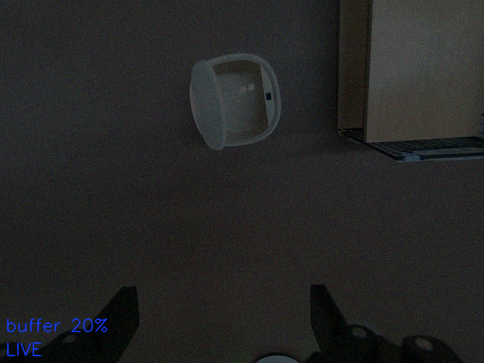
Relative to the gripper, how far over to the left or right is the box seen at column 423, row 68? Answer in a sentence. The side-to-side move that centers the gripper on the box seen at column 423, row 68 is 0.243 m right.
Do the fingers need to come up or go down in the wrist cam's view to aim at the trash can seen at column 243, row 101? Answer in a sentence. To aim directly at the trash can seen at column 243, row 101, the end effector must shift, in its own camera frame, up.
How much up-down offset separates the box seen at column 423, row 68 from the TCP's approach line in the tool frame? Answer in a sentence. The up/down move of the end effector in its own frame that lines it up with the box seen at column 423, row 68 is 0.172 m up.
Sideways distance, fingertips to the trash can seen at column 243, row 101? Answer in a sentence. The horizontal offset in the image from the tool tip to the trash can seen at column 243, row 101 is 0.005 m right.
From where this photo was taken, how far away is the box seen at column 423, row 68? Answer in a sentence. Relative to the camera, the box seen at column 423, row 68 sits at a depth of 0.379 m.
